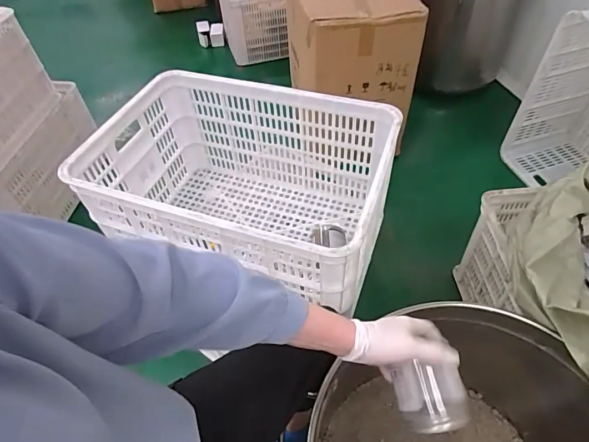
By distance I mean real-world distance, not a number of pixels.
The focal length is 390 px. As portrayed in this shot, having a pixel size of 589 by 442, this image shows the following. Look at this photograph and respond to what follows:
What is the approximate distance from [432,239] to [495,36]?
2.789 ft

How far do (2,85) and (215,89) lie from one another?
0.69 m

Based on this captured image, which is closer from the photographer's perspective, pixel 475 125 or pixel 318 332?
pixel 318 332

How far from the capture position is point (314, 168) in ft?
3.50

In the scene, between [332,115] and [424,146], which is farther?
[424,146]

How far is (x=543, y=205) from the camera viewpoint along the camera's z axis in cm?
78.8

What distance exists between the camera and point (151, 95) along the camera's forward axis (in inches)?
37.28

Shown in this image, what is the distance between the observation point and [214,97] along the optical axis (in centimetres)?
99.1

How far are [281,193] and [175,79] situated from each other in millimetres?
402

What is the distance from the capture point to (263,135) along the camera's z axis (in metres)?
1.04

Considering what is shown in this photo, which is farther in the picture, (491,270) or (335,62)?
(335,62)

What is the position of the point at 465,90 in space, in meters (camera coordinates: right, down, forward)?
(0.753, -0.576, 1.741)

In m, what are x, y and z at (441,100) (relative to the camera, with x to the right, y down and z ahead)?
(0.657, -0.539, 1.771)

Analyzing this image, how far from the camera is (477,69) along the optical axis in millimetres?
1679

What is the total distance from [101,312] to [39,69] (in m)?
1.29

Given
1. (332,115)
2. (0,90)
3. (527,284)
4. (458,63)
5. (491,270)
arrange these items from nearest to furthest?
(527,284), (332,115), (491,270), (0,90), (458,63)

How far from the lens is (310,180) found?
3.604ft

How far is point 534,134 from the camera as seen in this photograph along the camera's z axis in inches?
59.31

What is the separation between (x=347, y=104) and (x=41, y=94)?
1.04 meters

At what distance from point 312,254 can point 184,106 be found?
0.62 metres

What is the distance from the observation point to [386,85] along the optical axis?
4.423 feet

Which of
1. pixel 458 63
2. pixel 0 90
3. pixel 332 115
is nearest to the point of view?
pixel 332 115

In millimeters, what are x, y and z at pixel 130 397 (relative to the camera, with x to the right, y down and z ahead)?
(-147, 159, 354)
